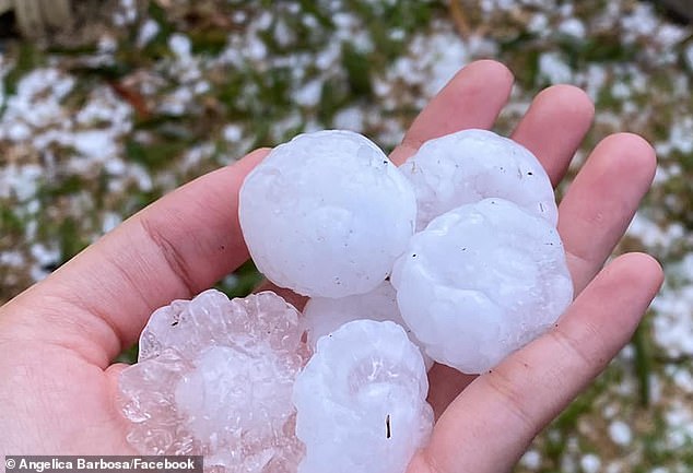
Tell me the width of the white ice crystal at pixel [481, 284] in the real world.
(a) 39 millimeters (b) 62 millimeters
(a)

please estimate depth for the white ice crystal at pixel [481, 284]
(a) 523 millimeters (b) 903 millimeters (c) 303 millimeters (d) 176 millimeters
(c)

